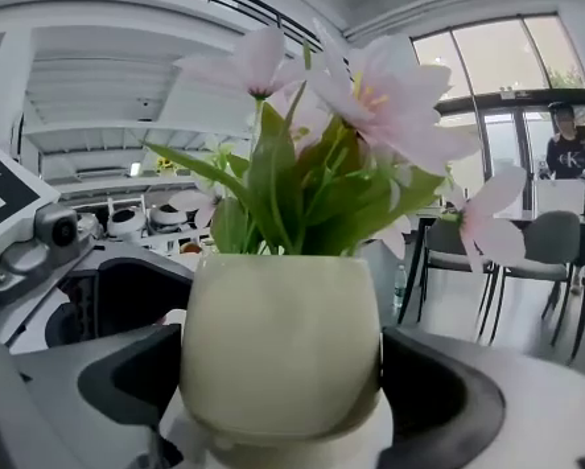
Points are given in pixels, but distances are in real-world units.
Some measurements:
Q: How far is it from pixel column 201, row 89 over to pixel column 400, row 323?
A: Around 3.38 metres.
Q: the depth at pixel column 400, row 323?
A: Approximately 1.23 metres.
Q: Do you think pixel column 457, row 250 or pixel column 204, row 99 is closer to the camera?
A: It looks like pixel column 457, row 250 is nearer.
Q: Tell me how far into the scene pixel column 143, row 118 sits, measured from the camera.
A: Depth: 2.46 metres.
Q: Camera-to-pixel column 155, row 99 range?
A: 2.15 metres from the camera.
